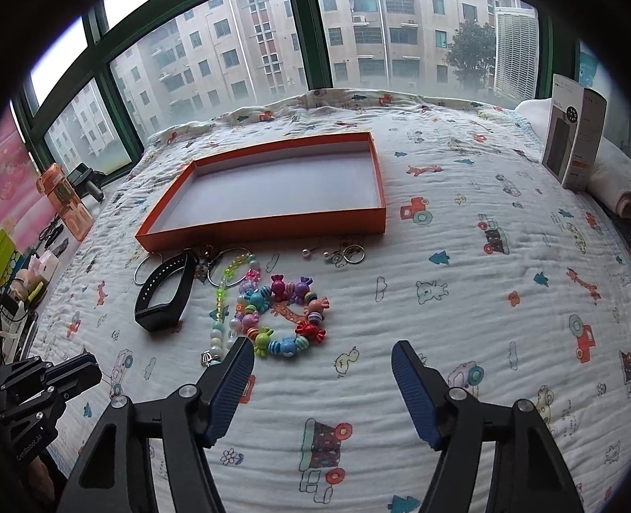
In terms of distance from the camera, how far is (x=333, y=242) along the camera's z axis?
234 millimetres

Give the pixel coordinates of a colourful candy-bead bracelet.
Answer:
(285, 318)

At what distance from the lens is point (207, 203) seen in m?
0.328

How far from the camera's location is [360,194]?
0.905 feet

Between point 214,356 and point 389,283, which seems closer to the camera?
point 214,356

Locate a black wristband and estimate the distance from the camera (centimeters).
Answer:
(166, 293), 22.9 centimeters

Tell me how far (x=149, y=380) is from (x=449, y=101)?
71.1cm

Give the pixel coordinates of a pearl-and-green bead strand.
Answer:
(220,314)

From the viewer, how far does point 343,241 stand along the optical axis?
0.233 meters

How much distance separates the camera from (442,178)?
0.923 feet

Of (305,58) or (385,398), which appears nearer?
(385,398)

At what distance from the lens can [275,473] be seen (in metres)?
0.110

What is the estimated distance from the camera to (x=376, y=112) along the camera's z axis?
45.9 centimetres

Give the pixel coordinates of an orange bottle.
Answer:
(66, 203)

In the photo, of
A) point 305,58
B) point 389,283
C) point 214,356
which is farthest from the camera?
point 305,58

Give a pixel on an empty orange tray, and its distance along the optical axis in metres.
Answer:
(271, 229), 0.238 metres

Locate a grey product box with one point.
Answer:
(575,133)

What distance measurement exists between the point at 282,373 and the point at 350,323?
2.38 inches

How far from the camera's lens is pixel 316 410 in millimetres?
137

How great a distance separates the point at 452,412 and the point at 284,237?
0.211 m

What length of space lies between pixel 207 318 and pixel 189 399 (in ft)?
0.485

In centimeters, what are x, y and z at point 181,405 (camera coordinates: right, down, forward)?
(-4.2, 4.5, 6.0)

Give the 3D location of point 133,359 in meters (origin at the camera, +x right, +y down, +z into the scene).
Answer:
(-0.175, 0.094, 0.180)
